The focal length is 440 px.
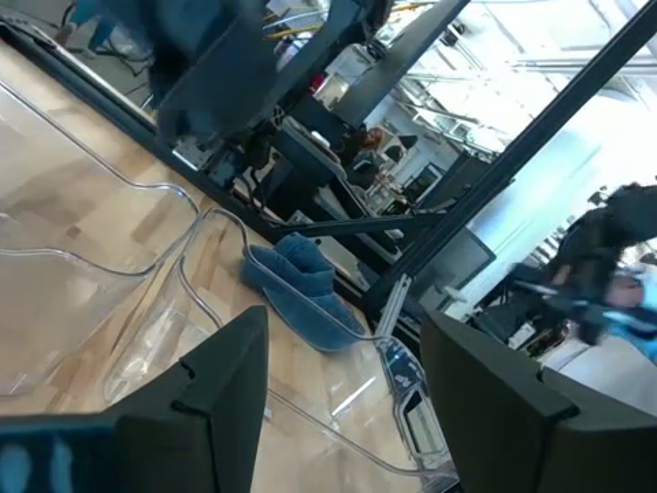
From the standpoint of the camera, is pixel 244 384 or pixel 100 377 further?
pixel 100 377

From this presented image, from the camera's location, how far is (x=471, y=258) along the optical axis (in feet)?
7.825

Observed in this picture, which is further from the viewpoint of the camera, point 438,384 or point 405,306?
point 405,306

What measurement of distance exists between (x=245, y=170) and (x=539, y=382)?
0.669 meters

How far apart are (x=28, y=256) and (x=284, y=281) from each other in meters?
0.271

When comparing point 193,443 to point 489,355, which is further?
point 489,355

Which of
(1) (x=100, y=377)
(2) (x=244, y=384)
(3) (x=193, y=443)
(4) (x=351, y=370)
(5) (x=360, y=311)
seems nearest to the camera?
(3) (x=193, y=443)

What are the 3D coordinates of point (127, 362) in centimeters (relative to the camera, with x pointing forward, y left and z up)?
(28.9, 13.4, -7.7)

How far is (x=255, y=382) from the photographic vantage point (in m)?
0.086

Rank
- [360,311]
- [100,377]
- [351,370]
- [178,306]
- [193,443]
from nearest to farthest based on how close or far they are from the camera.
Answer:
[193,443] < [100,377] < [178,306] < [351,370] < [360,311]

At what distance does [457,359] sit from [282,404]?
0.321m

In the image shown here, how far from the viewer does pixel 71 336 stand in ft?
0.884

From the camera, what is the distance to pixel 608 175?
9.118 feet

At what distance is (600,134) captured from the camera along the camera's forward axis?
2.697 meters

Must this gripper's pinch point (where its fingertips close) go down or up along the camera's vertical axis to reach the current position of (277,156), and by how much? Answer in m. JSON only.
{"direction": "up", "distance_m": 0.218}

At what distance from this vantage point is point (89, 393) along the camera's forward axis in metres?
0.247

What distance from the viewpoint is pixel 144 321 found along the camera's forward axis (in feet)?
1.095

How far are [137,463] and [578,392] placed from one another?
0.062 meters

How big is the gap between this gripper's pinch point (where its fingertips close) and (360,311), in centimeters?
66.2

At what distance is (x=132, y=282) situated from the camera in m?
0.357

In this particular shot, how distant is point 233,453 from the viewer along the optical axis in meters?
0.072

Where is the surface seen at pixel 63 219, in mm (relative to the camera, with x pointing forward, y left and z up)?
(357, 220, 22)

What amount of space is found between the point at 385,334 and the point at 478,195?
27.6 centimetres

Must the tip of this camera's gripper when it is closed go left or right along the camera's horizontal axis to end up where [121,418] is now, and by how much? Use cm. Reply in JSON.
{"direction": "left", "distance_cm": 2.3}

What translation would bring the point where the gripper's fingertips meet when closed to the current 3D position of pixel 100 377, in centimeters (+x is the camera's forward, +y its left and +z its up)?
(15.0, 14.3, -5.9)

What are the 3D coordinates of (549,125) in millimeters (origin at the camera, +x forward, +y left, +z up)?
(689, -337, 185)
